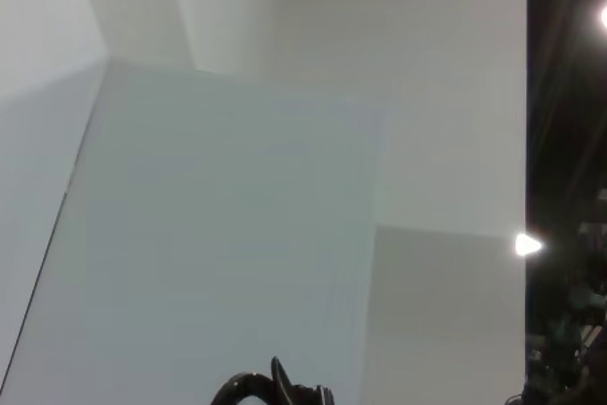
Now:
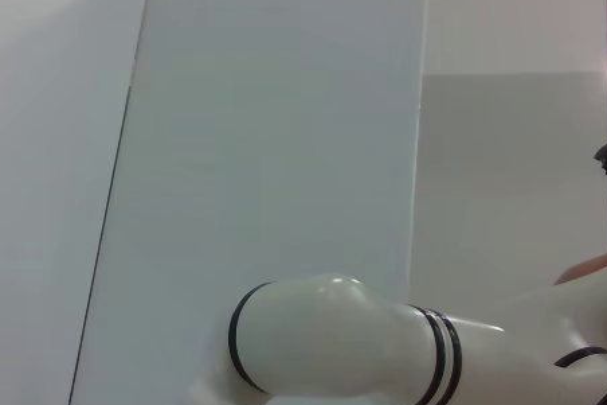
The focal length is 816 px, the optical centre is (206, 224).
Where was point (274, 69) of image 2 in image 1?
[224, 195]
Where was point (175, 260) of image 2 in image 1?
[93, 395]
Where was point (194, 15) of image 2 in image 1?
[142, 128]
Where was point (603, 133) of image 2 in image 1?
[519, 302]
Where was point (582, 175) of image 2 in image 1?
[497, 341]
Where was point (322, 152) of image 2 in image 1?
[269, 290]
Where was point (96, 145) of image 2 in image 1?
[19, 254]
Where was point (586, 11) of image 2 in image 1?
[505, 181]
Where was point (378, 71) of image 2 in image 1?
[332, 211]
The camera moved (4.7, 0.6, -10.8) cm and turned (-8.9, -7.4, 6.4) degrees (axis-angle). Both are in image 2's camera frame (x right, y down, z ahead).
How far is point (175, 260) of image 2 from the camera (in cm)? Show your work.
In image 1: (93, 395)
Lens distortion: small
With the camera's turn undone = (93, 395) rotated by (8.9, 7.4, -6.4) degrees = (212, 270)
Parallax in x = 212 − 175 = 37 px
Pixels from centre = 212 − 206 = 6 px
Depth = (focal length × move right − pixels from centre × move ahead) / parallax = (816 × 4.7 − 6 × (-10.8)) / 37 = (3835.2 − (-64.8)) / 37 = 3900 / 37 = 105.4 cm
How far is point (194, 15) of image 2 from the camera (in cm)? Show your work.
In image 1: (142, 128)
Lens distortion: small
With the camera's turn undone = (142, 128) rotated by (8.9, 7.4, -6.4) degrees = (229, -1)
Parallax in x = 229 − 194 = 35 px
Pixels from centre = 229 − 206 = 23 px
Depth = (focal length × move right − pixels from centre × move ahead) / parallax = (816 × 4.7 − 23 × (-10.8)) / 35 = (3835.2 − (-248.4)) / 35 = 4083.6 / 35 = 116.7 cm
